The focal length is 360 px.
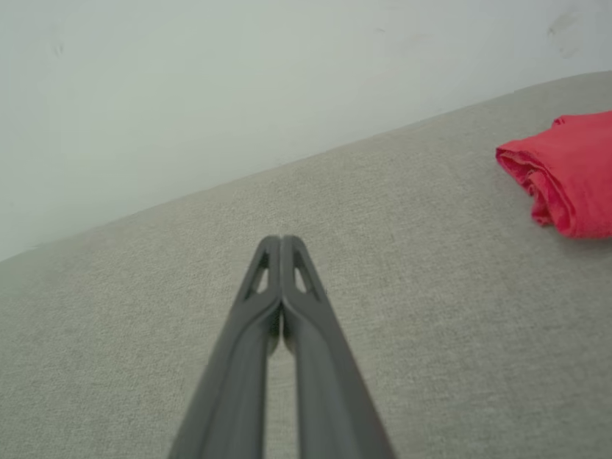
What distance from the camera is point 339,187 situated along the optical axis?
37.1cm

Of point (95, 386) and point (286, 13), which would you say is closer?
point (95, 386)

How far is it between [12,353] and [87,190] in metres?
0.467

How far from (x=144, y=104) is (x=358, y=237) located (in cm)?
50.8

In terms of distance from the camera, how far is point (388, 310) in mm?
229

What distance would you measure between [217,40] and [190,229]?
0.335 meters

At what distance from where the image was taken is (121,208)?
28.55 inches

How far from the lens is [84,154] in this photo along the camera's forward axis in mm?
662

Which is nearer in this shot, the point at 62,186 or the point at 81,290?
the point at 81,290

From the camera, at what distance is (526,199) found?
27.0 centimetres

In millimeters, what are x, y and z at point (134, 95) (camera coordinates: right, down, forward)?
(-299, -235, 600)

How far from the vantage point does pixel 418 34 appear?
21.80 inches

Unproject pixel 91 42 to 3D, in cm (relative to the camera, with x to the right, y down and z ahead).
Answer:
(-35.1, -30.8, 55.4)

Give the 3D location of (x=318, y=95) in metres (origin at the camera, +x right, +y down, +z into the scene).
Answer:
(0.020, -0.225, 0.602)

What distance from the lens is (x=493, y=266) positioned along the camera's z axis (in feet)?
0.761

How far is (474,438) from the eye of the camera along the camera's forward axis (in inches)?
6.59

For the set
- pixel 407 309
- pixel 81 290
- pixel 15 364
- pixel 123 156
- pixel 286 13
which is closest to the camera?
pixel 407 309

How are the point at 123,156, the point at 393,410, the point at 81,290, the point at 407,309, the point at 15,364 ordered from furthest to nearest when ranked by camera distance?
the point at 123,156
the point at 81,290
the point at 15,364
the point at 407,309
the point at 393,410

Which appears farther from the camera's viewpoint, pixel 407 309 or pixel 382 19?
pixel 382 19

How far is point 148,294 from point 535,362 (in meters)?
0.291

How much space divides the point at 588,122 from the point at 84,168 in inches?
30.06

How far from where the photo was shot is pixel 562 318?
196 mm

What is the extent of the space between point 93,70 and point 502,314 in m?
0.678
